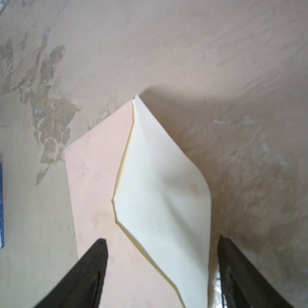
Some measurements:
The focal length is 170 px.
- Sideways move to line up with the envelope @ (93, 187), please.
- For the fingers to line up with the envelope @ (93, 187), the hand should shift 6.8 centimeters to the left.
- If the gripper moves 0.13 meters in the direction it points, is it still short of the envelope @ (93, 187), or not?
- no
